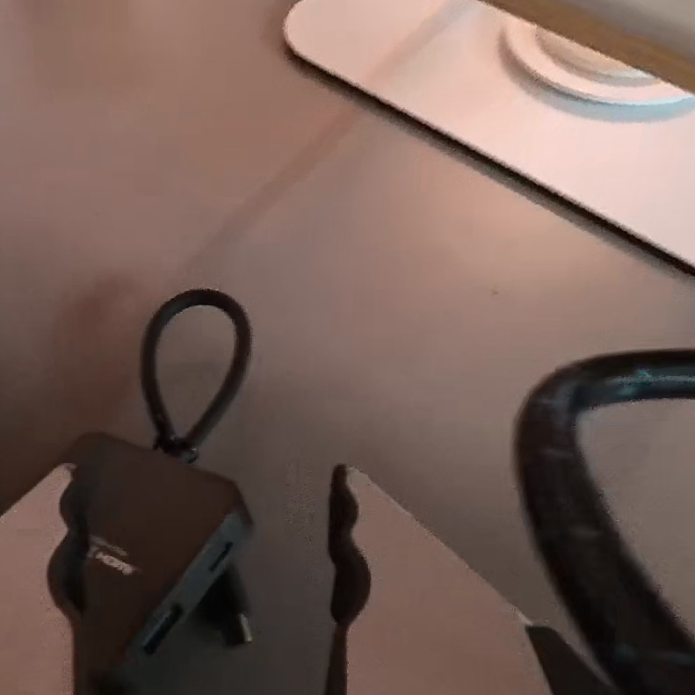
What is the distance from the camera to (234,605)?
6.67 inches

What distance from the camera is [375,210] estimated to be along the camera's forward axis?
0.919 ft

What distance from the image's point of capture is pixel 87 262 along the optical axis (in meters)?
0.252

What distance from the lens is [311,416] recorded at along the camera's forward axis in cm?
21.9

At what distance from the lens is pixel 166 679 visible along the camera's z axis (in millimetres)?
160

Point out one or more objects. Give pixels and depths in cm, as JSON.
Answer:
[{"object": "worktop", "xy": [372, 334], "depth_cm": 24.2}, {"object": "monitor stand", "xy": [555, 133], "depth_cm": 30.8}, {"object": "table", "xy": [98, 152], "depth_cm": 29.0}, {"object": "black switch", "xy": [154, 535], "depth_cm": 15.9}]
